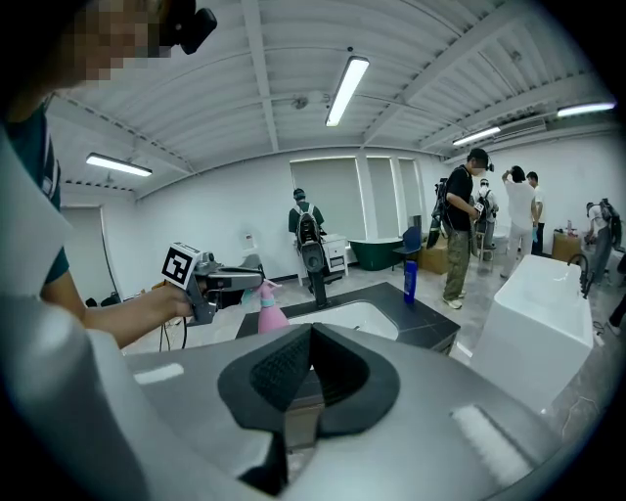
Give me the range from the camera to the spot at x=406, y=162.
Roughly 3.57 m.

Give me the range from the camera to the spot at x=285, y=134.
Roughly 2.48 m.

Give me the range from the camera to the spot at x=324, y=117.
Roughly 2.13 m.

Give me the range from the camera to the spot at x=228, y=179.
Roughly 2.87 m.

